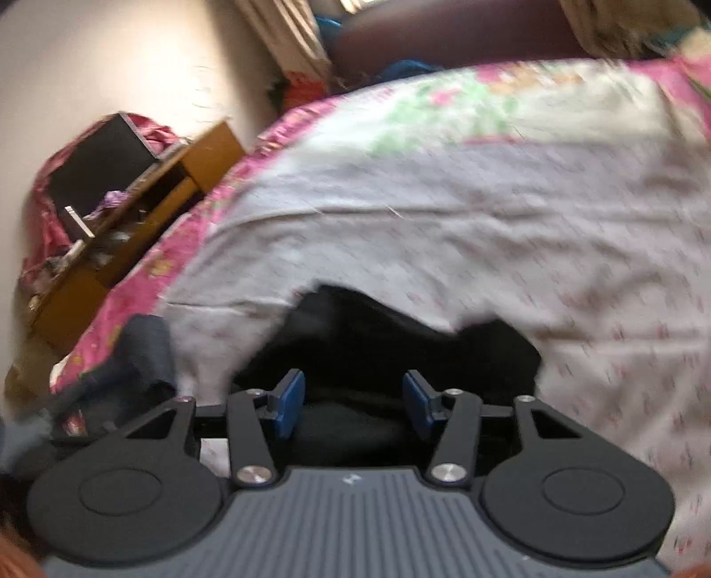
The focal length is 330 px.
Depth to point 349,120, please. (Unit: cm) Estimated at 86.4 centimetres.
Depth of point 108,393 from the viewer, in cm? Close to 40.6 centimetres.
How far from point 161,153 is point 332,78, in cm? Estimated: 126.2 centimetres.
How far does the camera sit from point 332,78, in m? It's about 1.947 metres away.
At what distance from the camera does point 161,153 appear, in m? I'd say 1.495 metres.
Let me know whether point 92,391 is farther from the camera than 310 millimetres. yes
